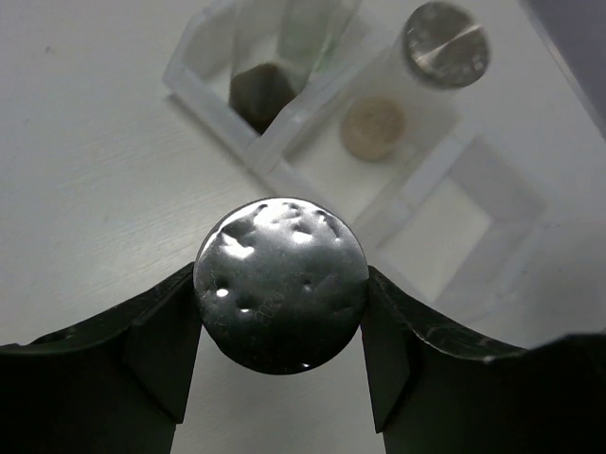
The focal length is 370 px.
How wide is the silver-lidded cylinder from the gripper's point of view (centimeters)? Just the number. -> 5.7
